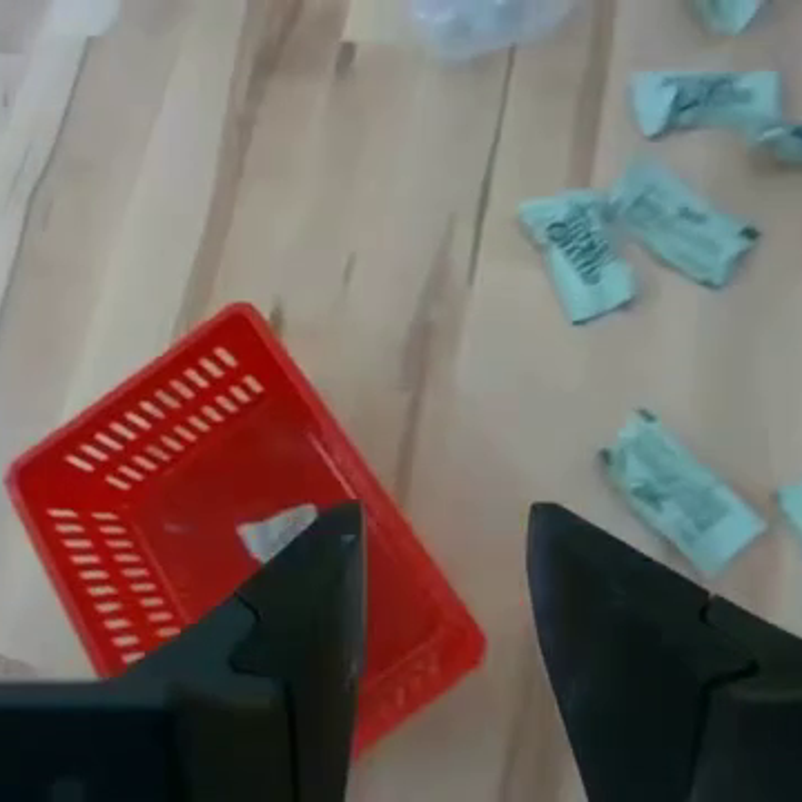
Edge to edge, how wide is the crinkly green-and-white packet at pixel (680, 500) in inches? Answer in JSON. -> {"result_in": 1.2}
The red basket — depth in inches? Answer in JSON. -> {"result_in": 12.2}
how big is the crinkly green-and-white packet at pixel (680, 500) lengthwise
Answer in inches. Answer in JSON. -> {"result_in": 2.4}
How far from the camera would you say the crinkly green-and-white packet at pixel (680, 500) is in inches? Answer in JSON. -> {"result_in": 10.7}
